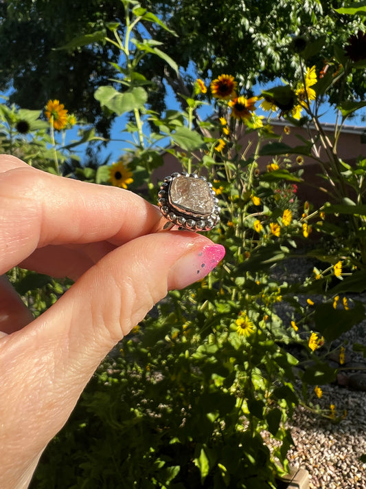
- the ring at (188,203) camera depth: 173 mm
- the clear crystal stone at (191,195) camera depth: 175 mm
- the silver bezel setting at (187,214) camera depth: 175 mm
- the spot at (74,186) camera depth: 178 mm
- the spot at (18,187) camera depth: 164 mm
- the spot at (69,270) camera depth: 216 mm
